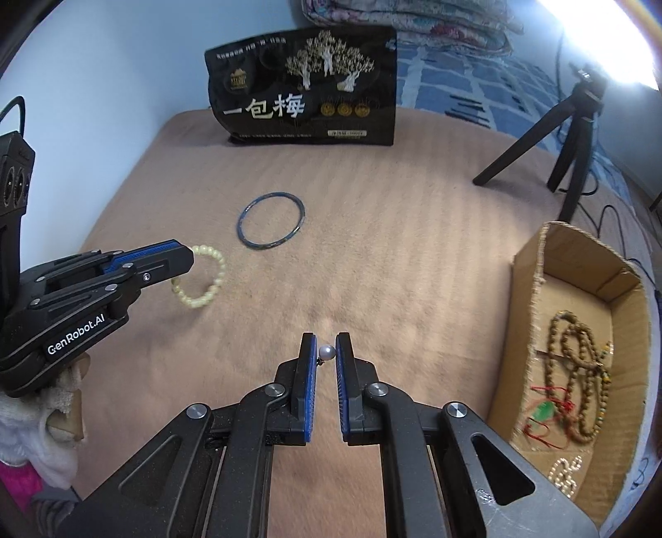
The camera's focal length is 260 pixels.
Query: How do the surface at <269, 149> and the surface at <169, 366> compare, which is closer to the camera?
Result: the surface at <169, 366>
Query: Who's closer to the camera, the surface at <224, 364> or the surface at <524, 366>?
Result: the surface at <524, 366>
Query: the depth at the surface at <233, 138>, in mm?
Result: 331 mm
Query: Estimate the camera's range to the surface at <411, 107>. Give it in mm.
Result: 339 mm
Query: 570 mm — is the surface at <332, 117> closer than that to the camera? Return a boolean.
Result: true
